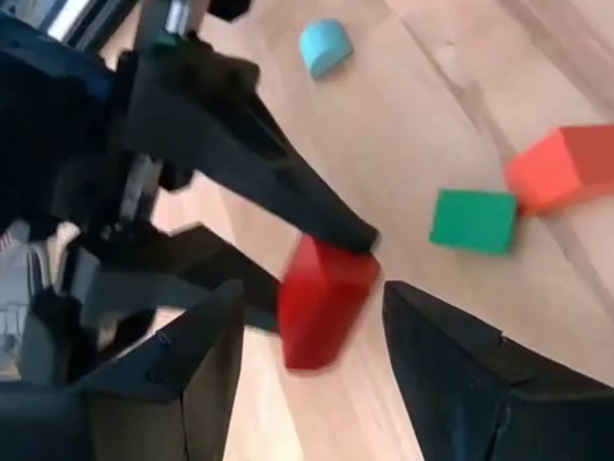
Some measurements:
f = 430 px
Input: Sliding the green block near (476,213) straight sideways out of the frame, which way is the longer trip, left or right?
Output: left
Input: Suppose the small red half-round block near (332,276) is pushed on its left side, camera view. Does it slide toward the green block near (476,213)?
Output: yes
